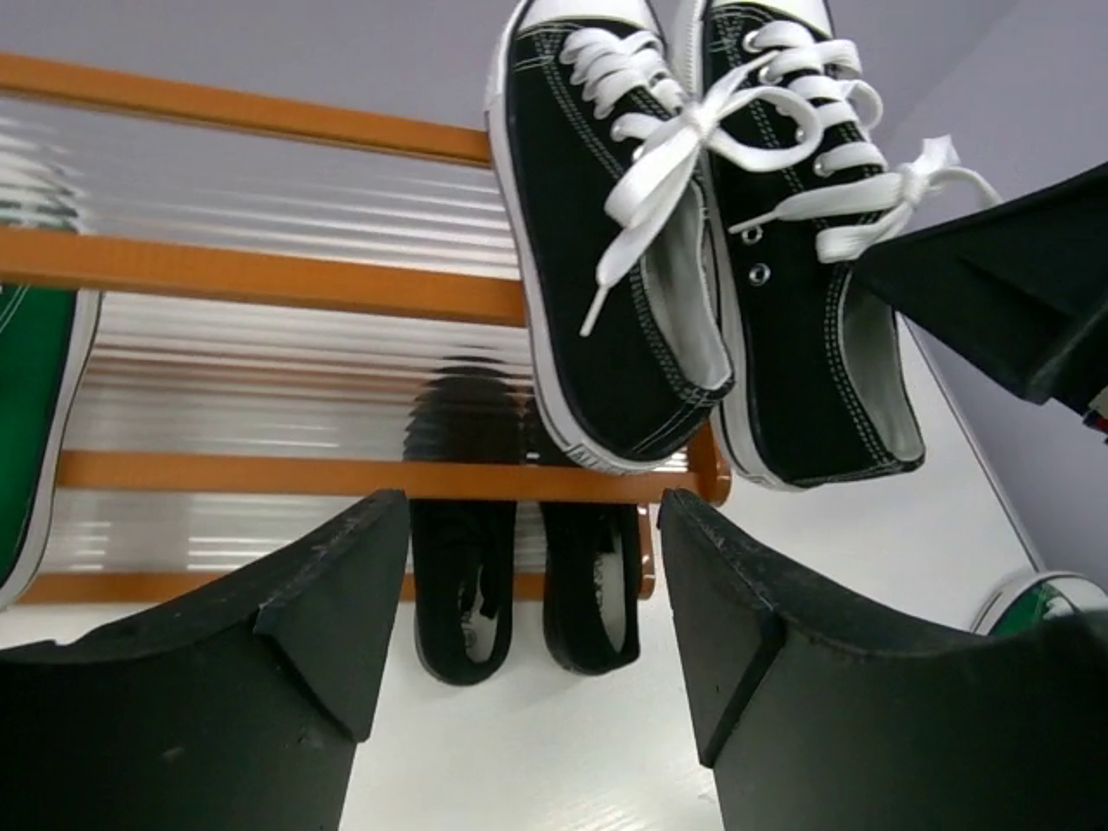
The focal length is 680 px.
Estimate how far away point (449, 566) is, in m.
0.457
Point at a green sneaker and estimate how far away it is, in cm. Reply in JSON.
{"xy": [47, 328], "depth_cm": 33.5}
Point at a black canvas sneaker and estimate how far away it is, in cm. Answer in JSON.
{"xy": [598, 139], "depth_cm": 26.3}
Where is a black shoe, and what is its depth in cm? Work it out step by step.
Pixel: (594, 546)
Edge pixels: (544, 589), (640, 586)
Size in the image = sqrt((640 - 544)**2 + (589 - 586)**2) = 96 px
Real size ~ 6.9 cm
Distance = focal length * real size / size in the image = 680 * 6.9 / 96 = 48.9 cm
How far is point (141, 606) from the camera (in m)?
0.462
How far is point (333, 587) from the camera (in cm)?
9.8
